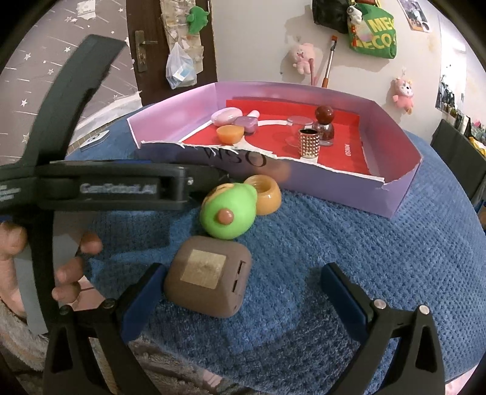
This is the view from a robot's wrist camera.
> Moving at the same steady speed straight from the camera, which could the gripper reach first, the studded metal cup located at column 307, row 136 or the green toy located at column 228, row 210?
the green toy
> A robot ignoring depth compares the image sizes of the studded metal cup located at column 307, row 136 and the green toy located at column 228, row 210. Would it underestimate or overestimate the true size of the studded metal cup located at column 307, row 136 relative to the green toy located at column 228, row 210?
underestimate
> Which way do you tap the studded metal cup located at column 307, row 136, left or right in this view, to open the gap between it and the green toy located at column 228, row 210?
right
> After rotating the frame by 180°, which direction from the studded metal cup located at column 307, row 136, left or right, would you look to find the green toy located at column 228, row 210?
right
